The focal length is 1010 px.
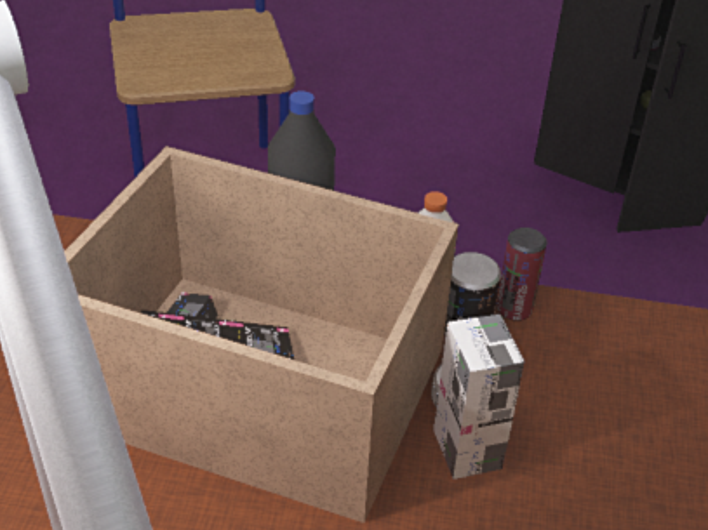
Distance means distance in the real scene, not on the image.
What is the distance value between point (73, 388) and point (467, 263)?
0.833 metres

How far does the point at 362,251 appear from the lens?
130.6 centimetres

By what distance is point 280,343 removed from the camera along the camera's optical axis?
1.338m

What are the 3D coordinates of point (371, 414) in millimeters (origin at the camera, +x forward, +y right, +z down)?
(1045, 18, 154)

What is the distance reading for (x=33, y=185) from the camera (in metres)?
0.619

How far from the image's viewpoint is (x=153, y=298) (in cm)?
139.7

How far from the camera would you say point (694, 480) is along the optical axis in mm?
1227

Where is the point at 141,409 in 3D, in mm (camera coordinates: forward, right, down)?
(1189, -244, 167)

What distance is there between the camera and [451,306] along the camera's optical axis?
1.356 meters

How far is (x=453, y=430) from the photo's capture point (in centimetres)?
118.9

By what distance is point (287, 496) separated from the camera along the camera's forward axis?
1.192 metres

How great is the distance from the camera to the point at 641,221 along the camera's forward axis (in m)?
2.878

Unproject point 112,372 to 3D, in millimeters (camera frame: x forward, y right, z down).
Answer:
(1166, -272, 122)
